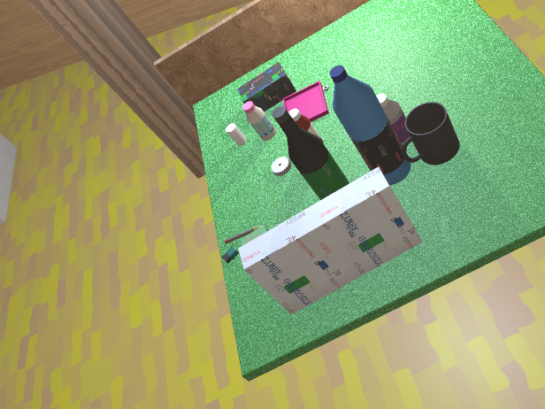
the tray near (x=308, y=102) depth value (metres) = 1.64
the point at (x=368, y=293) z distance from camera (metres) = 1.21
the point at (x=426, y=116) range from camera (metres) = 1.31
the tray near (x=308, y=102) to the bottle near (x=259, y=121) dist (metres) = 0.15
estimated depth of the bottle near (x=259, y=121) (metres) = 1.59
